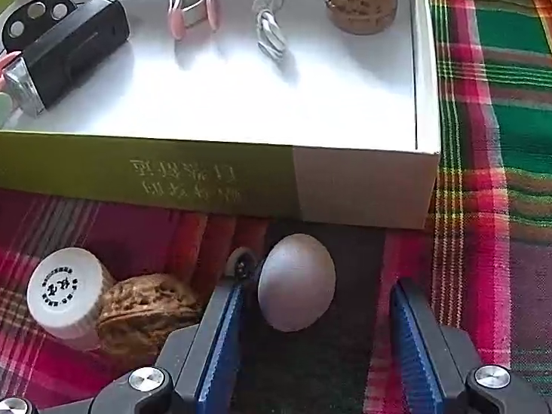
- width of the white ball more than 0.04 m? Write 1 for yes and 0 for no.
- 0
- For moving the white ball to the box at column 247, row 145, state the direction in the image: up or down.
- Up.
